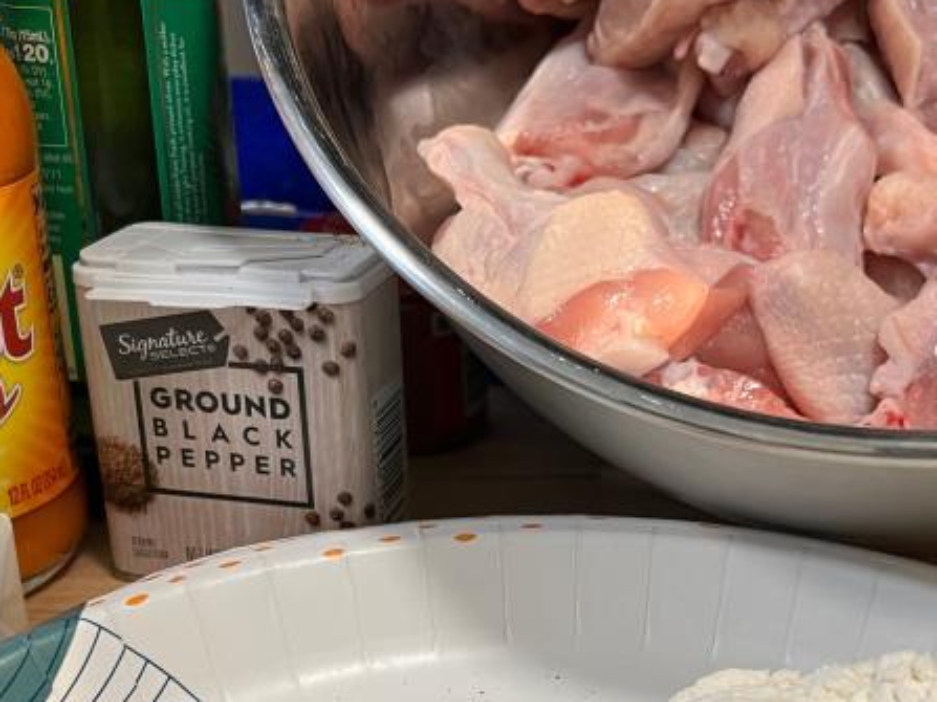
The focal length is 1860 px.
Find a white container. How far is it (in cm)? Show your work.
Pixel: (242, 388)
Edges: (166, 225), (304, 531)
Size in the image = sqrt((304 - 166)^2 + (531 - 225)^2) = 336 px
True size ≈ 6.4 cm
Distance from the camera = focal length * true size / size in the image = 1860 * 6.4 / 336 = 35.4 cm
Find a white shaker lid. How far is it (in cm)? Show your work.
Pixel: (229, 267)
Edges: (78, 267), (388, 271)
Size in the image = sqrt((388 - 78)^2 + (271 - 267)^2) = 310 px
True size ≈ 5.8 cm
Distance from the camera = focal length * true size / size in the image = 1860 * 5.8 / 310 = 34.8 cm
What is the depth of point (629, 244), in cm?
35.3
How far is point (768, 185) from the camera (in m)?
0.376
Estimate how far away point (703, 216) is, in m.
0.384
